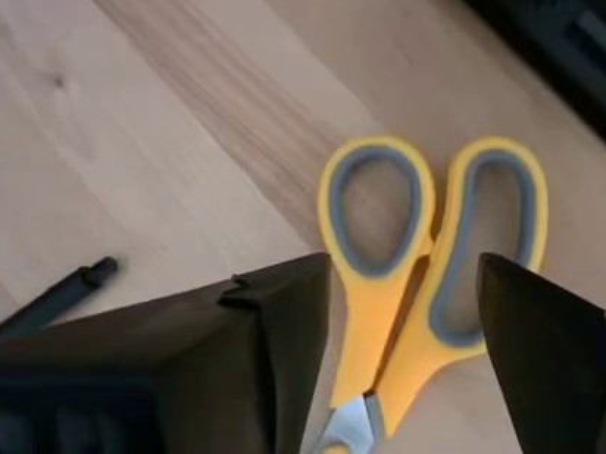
lateral/vertical alignment correction for the scissors seen at <371, 400>
A rough figure will do.
Answer: Left by 0.01 m / down by 0.06 m.
The scissors seen at <371, 400> — depth? A rough figure will do.
Answer: Around 0.16 m.
